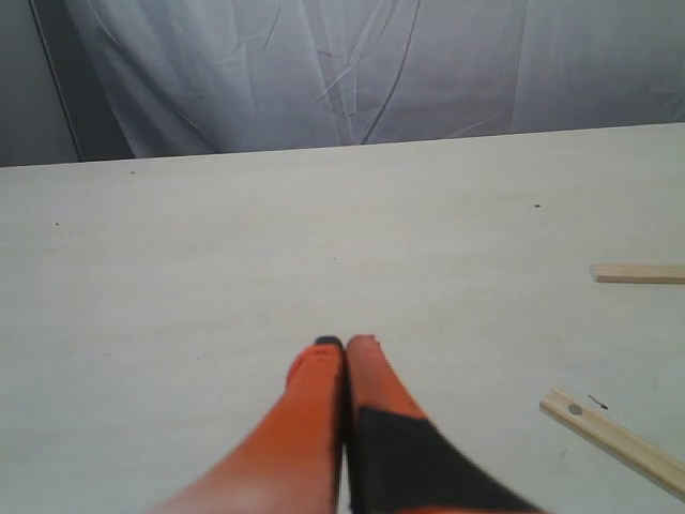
The TCP, moving up or down in the tool frame to center on the lone holed stick at [614, 439], needs to go 0.148 m down.
From the hand's current position, the lone holed stick at [614, 439] is to the right.
The fingertips would draw level with the lone holed stick at [614, 439] after a forward move of 0.146 m.
